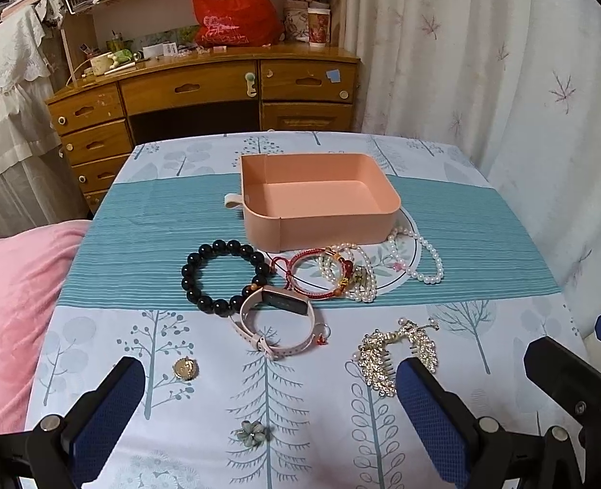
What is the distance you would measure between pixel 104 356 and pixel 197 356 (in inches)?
3.74

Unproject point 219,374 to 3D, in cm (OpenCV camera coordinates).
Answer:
(-6.6, 10.7, 22.3)

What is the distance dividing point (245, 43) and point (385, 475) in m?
1.25

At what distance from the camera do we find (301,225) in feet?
0.98

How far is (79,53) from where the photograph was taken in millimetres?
857

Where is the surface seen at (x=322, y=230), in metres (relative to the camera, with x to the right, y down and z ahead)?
(0.023, -0.015, 0.307)

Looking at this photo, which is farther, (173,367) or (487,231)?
(487,231)

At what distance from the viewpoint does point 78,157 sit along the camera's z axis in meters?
0.94

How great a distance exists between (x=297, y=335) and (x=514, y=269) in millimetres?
314

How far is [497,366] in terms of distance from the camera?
236 millimetres

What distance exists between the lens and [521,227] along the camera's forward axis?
400 mm

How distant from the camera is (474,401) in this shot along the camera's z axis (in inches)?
8.35

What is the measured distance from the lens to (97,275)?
0.28 meters

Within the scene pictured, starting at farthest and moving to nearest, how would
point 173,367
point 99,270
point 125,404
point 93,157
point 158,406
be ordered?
point 93,157, point 99,270, point 173,367, point 158,406, point 125,404

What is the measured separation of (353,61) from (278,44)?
1.175ft

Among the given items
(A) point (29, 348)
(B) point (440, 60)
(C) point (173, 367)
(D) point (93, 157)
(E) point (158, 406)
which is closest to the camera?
(E) point (158, 406)

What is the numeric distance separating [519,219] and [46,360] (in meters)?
0.69

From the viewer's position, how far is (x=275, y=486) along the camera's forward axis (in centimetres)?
16.2

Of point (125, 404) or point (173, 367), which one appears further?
point (173, 367)

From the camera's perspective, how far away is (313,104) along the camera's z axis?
99.3cm

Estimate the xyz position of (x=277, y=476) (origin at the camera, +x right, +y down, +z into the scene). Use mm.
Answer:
(-12, 167, 168)

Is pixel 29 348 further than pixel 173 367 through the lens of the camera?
Yes

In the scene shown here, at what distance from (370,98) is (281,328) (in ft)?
2.88
